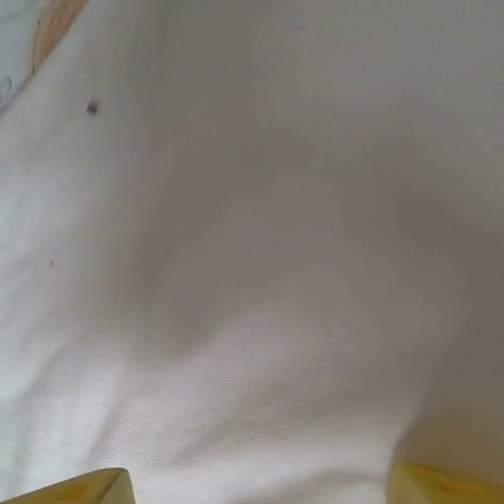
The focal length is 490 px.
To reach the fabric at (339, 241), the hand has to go right.
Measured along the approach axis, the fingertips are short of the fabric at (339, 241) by 2.1 cm.
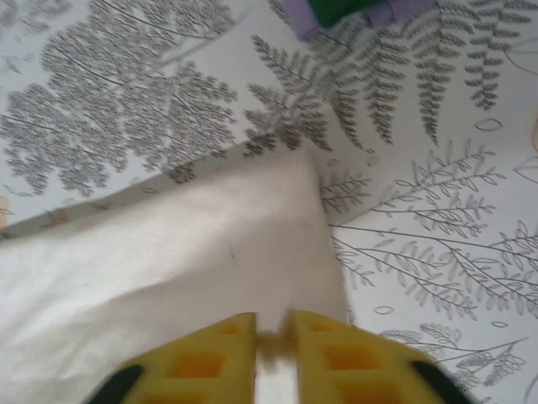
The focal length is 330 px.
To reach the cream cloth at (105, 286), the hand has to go left.
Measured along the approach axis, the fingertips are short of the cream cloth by 6.8 cm.
